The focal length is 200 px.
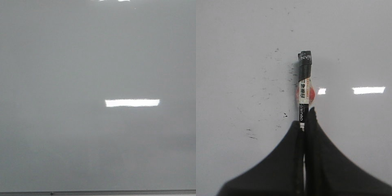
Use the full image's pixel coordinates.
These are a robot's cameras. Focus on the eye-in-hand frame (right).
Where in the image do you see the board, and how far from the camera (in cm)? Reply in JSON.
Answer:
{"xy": [379, 41], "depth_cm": 32.4}

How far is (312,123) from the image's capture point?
0.366 feet

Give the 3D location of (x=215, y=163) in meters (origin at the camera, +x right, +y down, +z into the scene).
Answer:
(-0.123, 0.103, 0.331)

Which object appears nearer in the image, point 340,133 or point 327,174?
point 327,174

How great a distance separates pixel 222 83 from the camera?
0.331m

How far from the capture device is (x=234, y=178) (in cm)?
6.5

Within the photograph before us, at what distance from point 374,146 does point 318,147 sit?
26.3 centimetres

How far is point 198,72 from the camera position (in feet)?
1.092

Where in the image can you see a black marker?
[304,78]

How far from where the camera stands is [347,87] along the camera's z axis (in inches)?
12.80

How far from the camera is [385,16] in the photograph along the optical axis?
1.066 ft

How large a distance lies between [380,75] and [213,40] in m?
0.279

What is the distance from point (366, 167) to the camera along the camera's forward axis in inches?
12.47

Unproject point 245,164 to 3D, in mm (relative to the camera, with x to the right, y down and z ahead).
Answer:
(-76, 105, 329)

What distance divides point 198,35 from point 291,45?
0.498 feet

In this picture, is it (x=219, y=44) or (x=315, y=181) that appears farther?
(x=219, y=44)

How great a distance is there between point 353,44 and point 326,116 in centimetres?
12.8

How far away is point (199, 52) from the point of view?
1.095 ft
